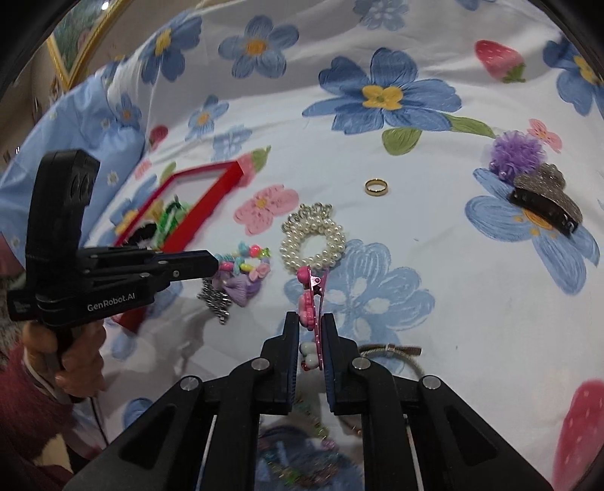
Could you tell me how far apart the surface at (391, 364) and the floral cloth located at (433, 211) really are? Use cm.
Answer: 13.4cm
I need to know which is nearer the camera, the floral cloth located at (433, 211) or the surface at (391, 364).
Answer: The surface at (391, 364)
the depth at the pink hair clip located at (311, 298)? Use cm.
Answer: 12.3cm
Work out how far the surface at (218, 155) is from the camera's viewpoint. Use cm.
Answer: 43.2cm
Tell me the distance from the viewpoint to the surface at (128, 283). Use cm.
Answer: 10.5cm
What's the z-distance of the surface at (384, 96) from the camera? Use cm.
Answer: 32.3cm
